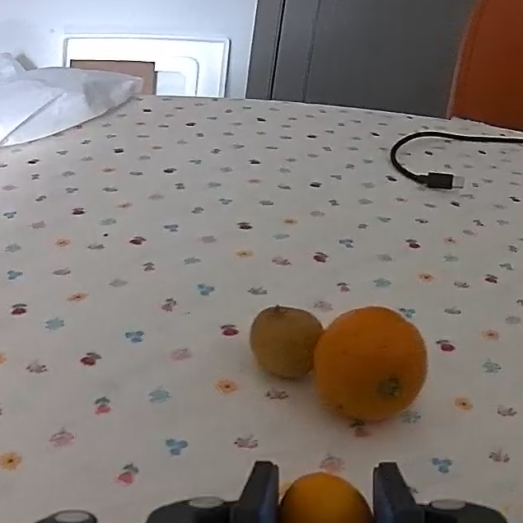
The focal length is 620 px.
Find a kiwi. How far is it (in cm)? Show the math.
Position in the image: (286, 341)
Edge pixels: (273, 376), (293, 308)
Size in pixels = √((293 − 273)² + (376 − 308)²) = 71 px
True size ≈ 2.6 cm
Depth = focal length × true size / size in pixels = 620 × 2.6 / 71 = 22.7 cm
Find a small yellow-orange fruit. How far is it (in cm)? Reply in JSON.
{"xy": [327, 521], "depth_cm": 12.8}
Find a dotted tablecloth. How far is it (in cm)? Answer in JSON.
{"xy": [8, 318], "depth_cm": 22.7}
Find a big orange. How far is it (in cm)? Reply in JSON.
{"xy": [371, 363], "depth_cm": 19.8}
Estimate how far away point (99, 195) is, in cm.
31.8
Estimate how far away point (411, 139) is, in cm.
45.3
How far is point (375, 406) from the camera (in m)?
0.203
